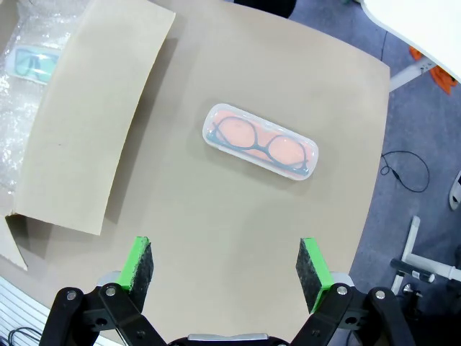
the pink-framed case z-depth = 35.5 centimeters
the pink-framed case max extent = 16.7 centimeters
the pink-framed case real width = 6.4 centimeters
